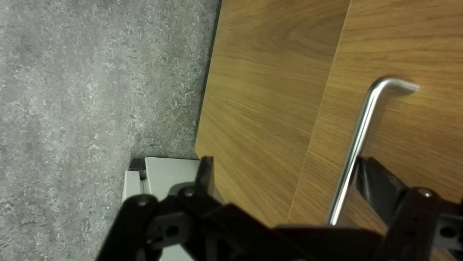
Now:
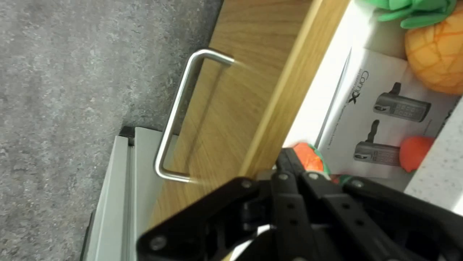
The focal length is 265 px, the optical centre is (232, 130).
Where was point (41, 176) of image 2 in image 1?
[52, 226]
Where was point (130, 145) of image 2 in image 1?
[142, 179]
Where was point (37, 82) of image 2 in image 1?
[36, 126]
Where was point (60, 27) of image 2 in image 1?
[52, 65]
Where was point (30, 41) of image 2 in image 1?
[23, 84]
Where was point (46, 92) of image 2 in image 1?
[46, 136]
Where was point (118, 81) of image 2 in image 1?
[120, 112]
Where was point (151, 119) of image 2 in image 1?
[160, 146]
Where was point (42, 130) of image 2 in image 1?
[47, 176]
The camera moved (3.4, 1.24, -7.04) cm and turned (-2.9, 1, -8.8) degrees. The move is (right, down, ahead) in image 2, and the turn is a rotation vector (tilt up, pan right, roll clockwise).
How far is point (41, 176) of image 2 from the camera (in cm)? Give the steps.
Match in image 1: (52, 226)
Lens distortion: small
Corrected for the turn = (52, 226) rotated by (2.9, -1, 8.8) degrees = (36, 183)
Shift in y = 183 − 176 = 7 px, too small to triangulate
Depth by eye ≈ 92.7 cm
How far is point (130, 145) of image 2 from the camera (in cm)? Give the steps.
Match in image 1: (142, 179)
Lens distortion: small
Corrected for the turn = (142, 179) rotated by (2.9, -1, 8.8) degrees = (132, 151)
Shift in y = 151 − 145 = 6 px, too small to triangulate
Depth by eye ≈ 87.1 cm
